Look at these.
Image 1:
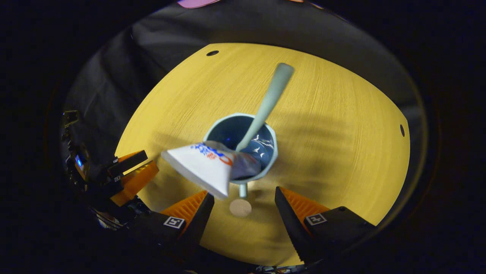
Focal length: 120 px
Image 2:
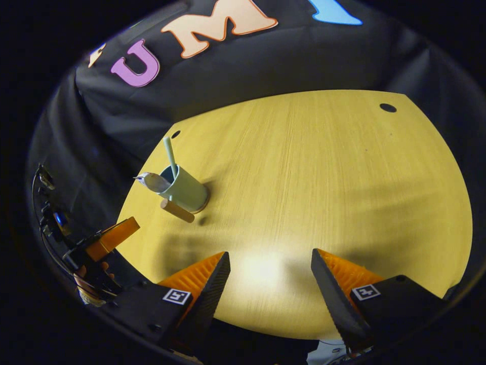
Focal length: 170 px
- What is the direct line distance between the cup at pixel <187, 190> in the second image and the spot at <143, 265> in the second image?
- About 0.287 m
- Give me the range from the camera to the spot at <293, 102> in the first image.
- About 0.232 m
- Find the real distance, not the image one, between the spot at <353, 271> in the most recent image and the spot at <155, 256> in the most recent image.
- About 0.402 m
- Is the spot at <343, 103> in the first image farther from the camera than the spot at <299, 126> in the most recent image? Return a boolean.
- False
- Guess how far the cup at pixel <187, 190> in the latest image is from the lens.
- About 0.290 m
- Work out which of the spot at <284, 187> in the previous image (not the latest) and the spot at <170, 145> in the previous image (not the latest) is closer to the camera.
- The spot at <284, 187> in the previous image (not the latest)
